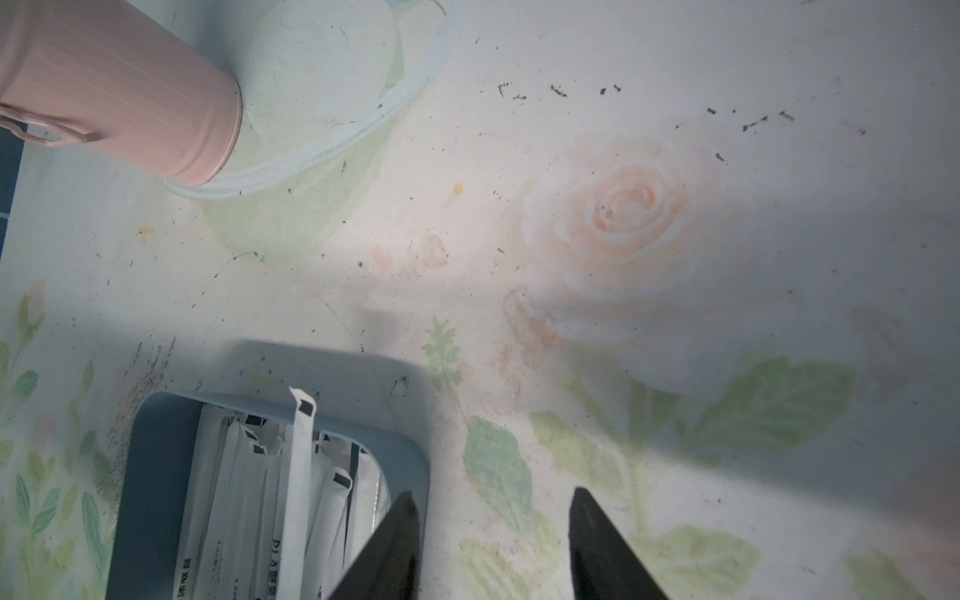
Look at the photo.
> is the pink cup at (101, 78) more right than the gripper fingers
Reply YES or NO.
NO
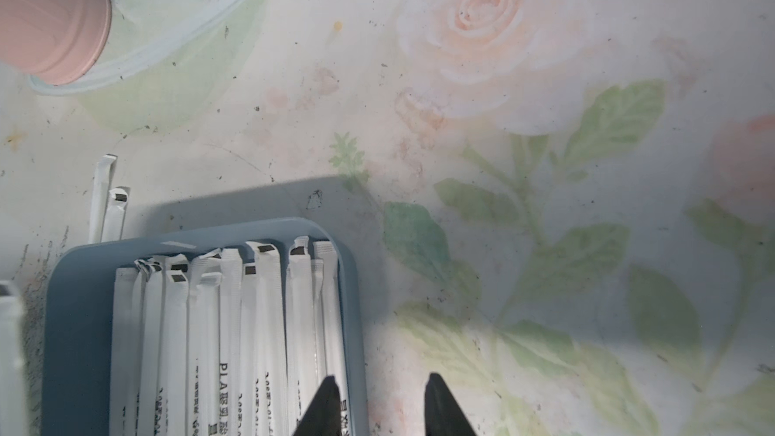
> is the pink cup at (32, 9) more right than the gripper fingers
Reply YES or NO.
NO
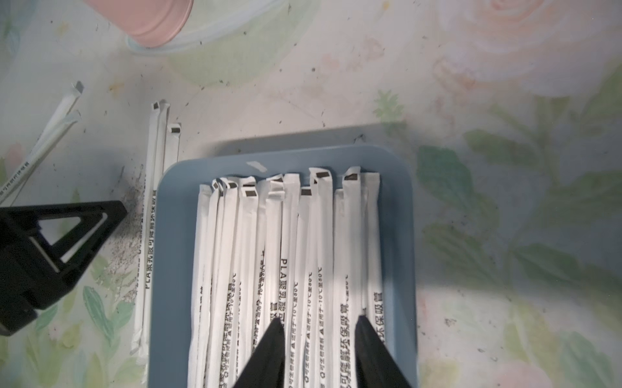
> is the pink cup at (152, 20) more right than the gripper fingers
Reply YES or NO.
NO
